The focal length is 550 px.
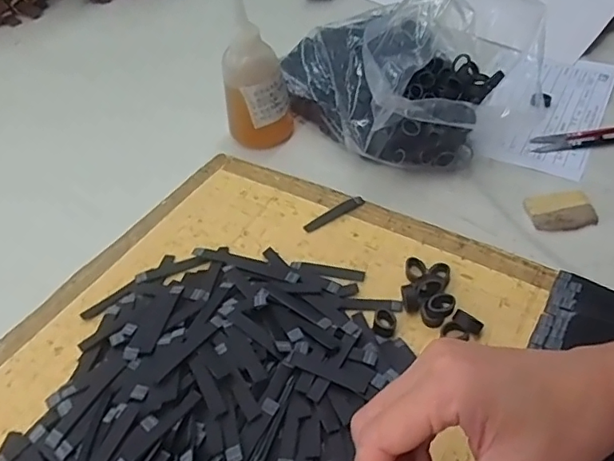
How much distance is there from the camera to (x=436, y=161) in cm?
49.5

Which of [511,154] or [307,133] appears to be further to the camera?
[307,133]

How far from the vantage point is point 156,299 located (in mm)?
422

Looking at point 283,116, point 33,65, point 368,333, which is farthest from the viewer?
point 33,65

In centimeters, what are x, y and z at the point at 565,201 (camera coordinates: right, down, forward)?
(22.8, -2.5, 46.1)

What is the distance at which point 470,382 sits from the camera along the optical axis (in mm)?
225

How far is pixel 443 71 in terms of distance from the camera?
523 millimetres

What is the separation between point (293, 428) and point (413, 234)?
18.5 cm

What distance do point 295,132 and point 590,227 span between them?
31.2 cm

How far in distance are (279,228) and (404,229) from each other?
105mm

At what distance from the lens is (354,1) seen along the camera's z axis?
76.7 centimetres

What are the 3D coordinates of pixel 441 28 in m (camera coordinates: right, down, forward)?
(0.137, -0.205, 0.536)

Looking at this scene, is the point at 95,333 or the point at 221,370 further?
the point at 95,333

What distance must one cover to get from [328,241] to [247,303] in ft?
0.296

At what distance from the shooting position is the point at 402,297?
0.402 m

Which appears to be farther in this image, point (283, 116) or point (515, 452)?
point (283, 116)

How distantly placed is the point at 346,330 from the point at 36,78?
532mm

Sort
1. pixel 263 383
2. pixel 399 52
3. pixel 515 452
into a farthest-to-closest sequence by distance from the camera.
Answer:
pixel 399 52 > pixel 263 383 > pixel 515 452

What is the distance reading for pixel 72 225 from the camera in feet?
1.711

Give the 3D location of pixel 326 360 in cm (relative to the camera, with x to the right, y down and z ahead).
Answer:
(1.4, 8.6, 36.5)

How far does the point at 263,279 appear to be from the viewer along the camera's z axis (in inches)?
16.79

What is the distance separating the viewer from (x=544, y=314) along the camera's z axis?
38.1cm

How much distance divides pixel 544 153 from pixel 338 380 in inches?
12.53
